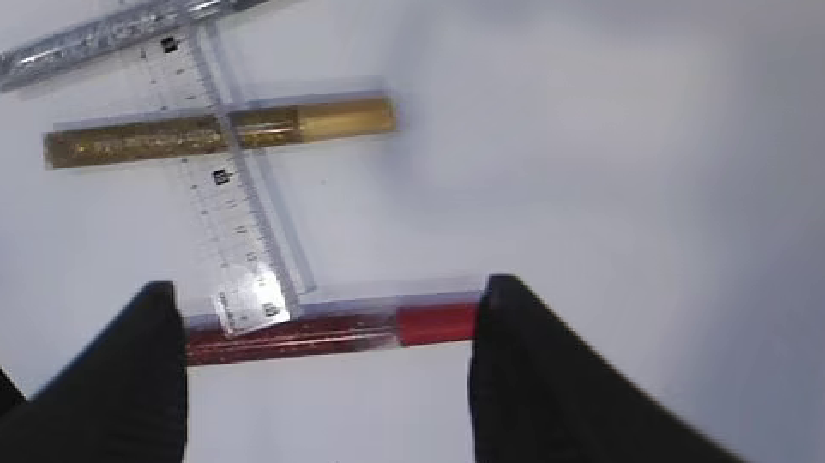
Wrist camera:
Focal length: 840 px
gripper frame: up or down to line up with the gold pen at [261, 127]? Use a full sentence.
In the gripper's own frame, the vertical direction toward the gold pen at [261, 127] is down.
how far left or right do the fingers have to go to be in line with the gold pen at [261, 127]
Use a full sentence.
The side-to-side move that centers the gripper on the gold pen at [261, 127] is 0.019 meters to the left.
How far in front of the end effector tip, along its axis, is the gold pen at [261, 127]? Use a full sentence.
To be level with the gold pen at [261, 127], the gripper must still advance 0.171 meters.
